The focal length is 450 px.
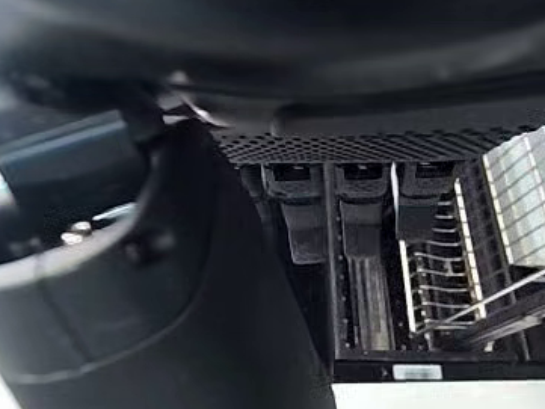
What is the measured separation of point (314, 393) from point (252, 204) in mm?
36

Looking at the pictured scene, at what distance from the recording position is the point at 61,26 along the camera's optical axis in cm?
5.3

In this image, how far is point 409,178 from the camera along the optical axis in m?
0.140

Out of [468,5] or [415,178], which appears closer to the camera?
[468,5]

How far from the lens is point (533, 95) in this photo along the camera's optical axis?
5.9 centimetres

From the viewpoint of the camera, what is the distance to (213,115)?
6.4cm

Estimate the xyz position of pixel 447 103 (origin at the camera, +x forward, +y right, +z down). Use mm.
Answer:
(60, 24, -14)

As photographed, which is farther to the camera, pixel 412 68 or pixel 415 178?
pixel 415 178

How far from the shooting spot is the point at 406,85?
0.056 metres

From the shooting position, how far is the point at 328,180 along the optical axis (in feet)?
0.471

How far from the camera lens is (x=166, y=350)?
6.0 cm

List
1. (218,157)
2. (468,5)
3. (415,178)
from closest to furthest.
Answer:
(468,5) < (218,157) < (415,178)

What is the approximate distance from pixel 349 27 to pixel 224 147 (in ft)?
0.158

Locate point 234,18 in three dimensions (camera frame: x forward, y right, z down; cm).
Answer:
(5.0, -0.4, -2.0)

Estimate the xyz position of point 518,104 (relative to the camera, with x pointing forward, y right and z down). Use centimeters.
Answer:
(6.1, 3.5, -1.4)

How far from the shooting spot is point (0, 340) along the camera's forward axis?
59 millimetres

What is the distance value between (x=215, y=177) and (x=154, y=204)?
1.2cm

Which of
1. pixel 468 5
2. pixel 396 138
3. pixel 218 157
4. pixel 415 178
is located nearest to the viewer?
pixel 468 5

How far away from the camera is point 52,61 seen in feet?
0.186

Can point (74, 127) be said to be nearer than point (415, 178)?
Yes

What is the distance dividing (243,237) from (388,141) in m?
0.040

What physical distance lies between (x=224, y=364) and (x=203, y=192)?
0.024m

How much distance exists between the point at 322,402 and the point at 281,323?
0.021m
